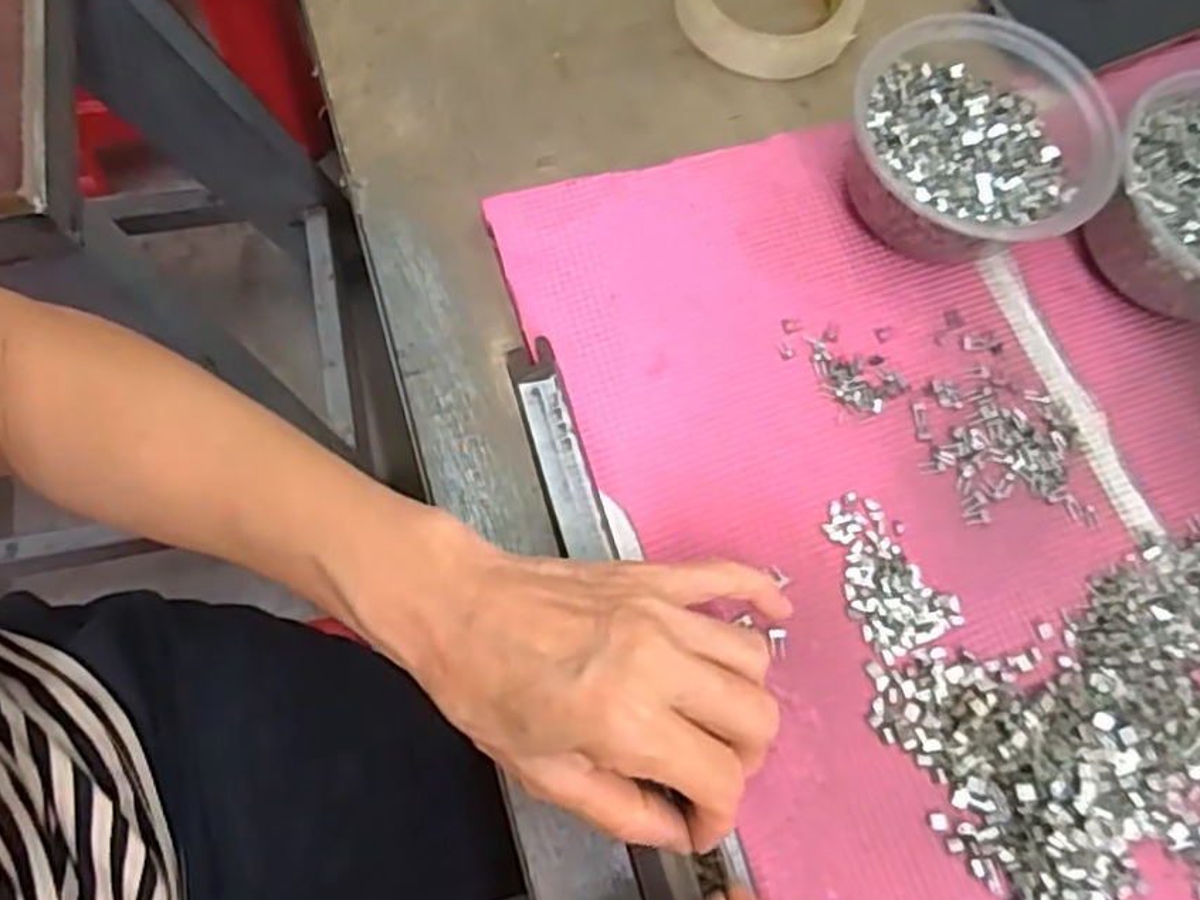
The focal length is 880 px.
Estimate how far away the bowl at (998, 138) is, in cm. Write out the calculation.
Edge pixels: (851, 138), (1120, 138)
Physical size ≈ 12.6 cm
Size in the image = 1120 - 851 = 269 px
Distance from the camera = focal length · physical size / size in the image = 880 · 12.6 / 269 = 41.2 cm
